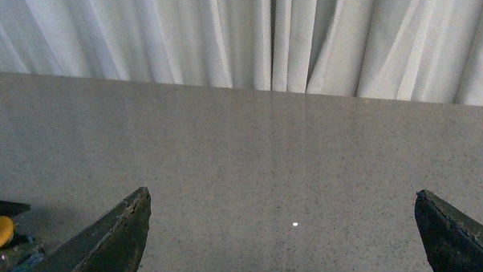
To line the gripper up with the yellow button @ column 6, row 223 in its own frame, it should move 254 mm to the left and 168 mm down.
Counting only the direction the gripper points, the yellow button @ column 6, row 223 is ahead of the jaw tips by 144 mm.
